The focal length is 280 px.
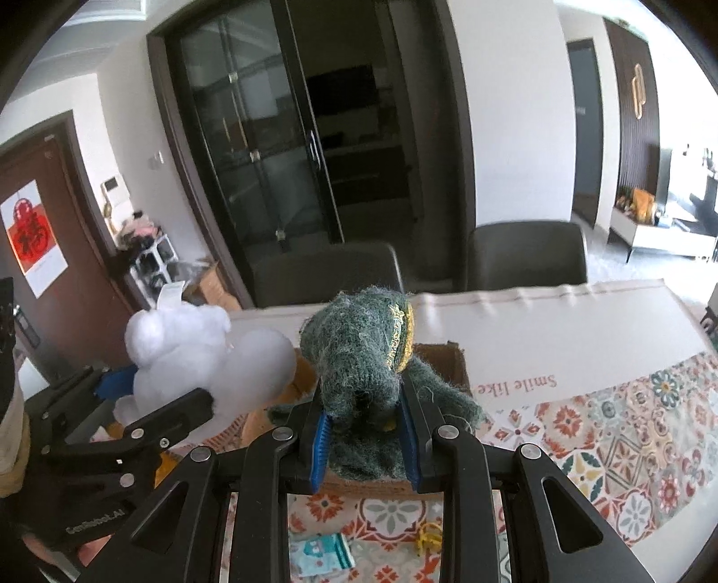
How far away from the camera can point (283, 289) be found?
67.1cm

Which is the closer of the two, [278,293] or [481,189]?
[278,293]

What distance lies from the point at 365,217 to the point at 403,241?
0.749 metres

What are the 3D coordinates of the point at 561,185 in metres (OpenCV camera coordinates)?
(1.038, -0.646, 1.070)

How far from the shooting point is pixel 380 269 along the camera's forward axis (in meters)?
0.613

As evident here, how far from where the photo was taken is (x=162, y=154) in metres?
1.122

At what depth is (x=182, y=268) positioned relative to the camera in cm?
147.2

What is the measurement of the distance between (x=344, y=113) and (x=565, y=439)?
3415 millimetres

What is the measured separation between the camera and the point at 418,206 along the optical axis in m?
1.524

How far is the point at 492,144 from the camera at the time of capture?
101.6 cm

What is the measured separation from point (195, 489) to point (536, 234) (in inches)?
30.07

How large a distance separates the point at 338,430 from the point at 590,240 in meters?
2.969

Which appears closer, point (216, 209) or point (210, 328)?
point (210, 328)

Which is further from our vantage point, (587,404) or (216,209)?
(216,209)

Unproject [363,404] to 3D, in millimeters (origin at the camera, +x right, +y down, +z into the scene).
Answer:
(0, 36, 98)

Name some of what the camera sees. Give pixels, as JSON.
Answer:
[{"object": "small printed packet", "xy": [321, 554]}]

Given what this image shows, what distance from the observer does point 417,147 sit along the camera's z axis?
128.9cm

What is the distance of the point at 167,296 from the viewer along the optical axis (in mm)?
141
